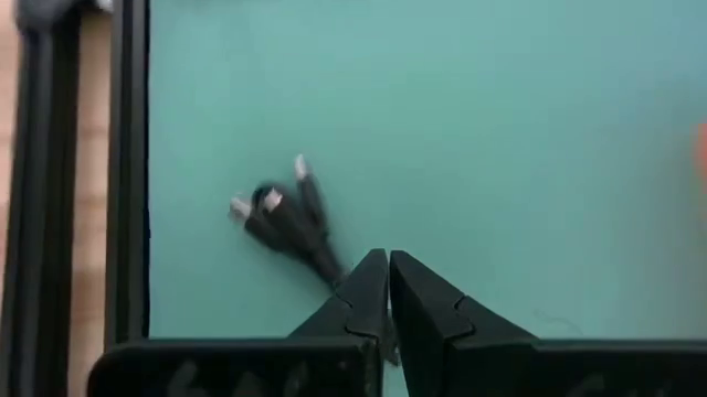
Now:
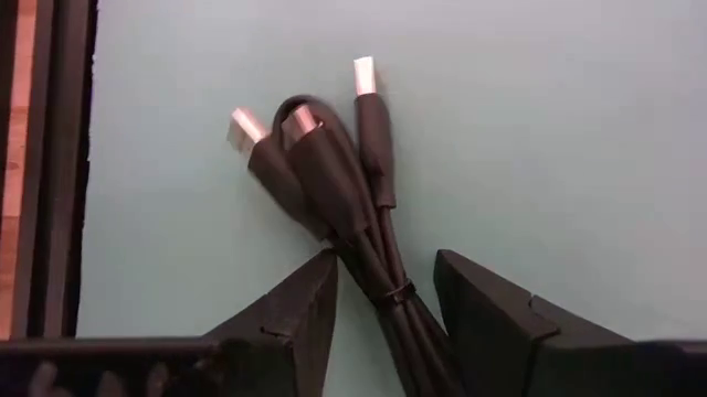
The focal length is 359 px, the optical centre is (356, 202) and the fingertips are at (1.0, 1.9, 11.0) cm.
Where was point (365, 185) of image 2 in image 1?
[311, 224]
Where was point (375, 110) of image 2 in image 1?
[309, 185]
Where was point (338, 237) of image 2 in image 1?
[303, 259]
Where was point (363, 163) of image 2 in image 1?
[308, 211]
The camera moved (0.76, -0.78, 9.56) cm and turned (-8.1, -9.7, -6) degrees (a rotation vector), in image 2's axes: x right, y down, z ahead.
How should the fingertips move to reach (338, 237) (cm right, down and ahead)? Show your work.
Match in image 1: (303, 259)
Lens distortion: small
Without the rotation = (303, 259) rotated by (8.1, 9.7, 6) degrees = (362, 205)
Disparity in y = 205 - 237 = -32 px
Pixels from centre = 205 - 202 = 3 px
Depth = (focal length * move down - pixels from centre * move ahead) / disparity = (359 * (-0.78) - 3 * 9.56) / (-32) = (-280.02 - 28.68) / (-32) = -308.7 / (-32) = 9.6 cm
Right of the camera = (x - centre x) * depth / focal length = (338 - 356) * 9.6 / 359 = -0.5 cm
Down from the camera = (y - centre y) * depth / focal length = (237 - 202) * 9.6 / 359 = 0.9 cm
Offset = (right, down, depth) - fingertips = (-0.5, 0.9, 9.6) - (1.0, 1.9, 11.0) = (-1.5, -1.0, -1.4) cm
Would closing now pinch that exact spot? maybe
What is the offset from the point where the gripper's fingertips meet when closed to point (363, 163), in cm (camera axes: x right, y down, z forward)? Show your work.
Match in image 1: (308, 211)
Lens distortion: small
Without the rotation = (308, 211) rotated by (8.1, 9.7, 6) degrees = (371, 158)
Disparity in x = 371 - 363 = 8 px, too small to triangulate
Estimated depth ~ 9.9 cm
Right of the camera = (x - centre x) * depth / focal length = (363 - 356) * 9.9 / 359 = 0.2 cm
Down from the camera = (y - centre y) * depth / focal length = (163 - 202) * 9.9 / 359 = -1.1 cm
Offset = (right, down, depth) - fingertips = (0.2, -1.1, 9.9) - (1.0, 1.9, 11.0) = (-0.8, -3.0, -1.1) cm
Would closing now pinch that exact spot? no
